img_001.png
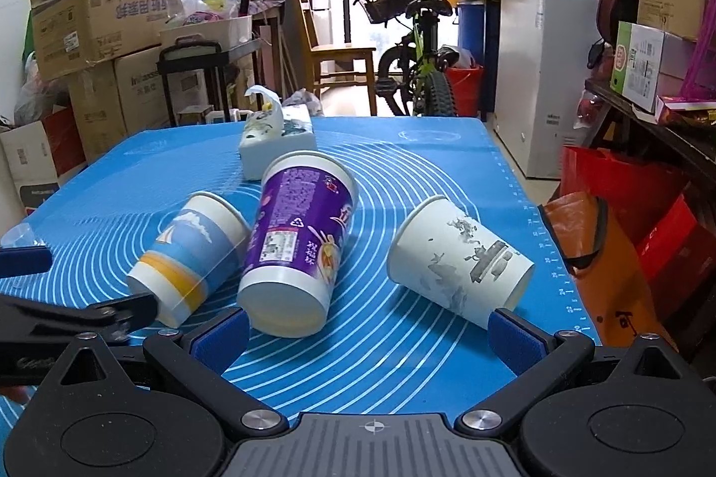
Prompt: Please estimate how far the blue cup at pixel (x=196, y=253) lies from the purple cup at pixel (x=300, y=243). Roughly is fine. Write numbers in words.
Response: seventy-five millimetres

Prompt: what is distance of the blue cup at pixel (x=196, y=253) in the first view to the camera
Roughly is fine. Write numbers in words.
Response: two hundred twenty-seven millimetres

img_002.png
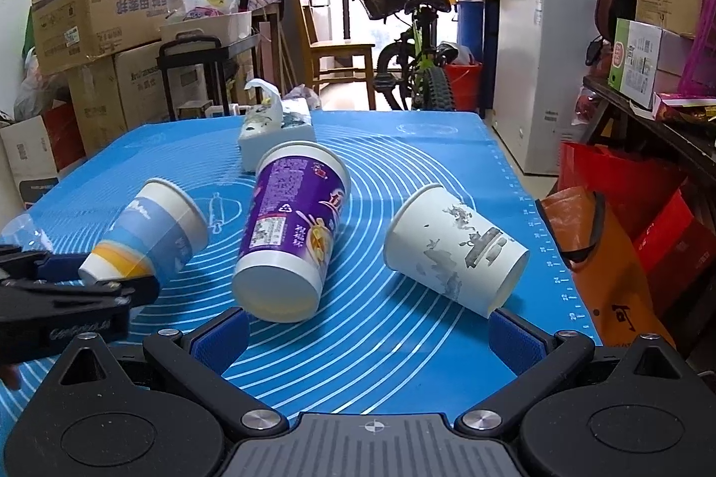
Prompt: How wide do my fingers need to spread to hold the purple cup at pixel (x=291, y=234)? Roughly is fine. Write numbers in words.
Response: fifty-eight millimetres

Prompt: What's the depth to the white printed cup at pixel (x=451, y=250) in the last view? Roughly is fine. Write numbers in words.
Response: two hundred seventeen millimetres

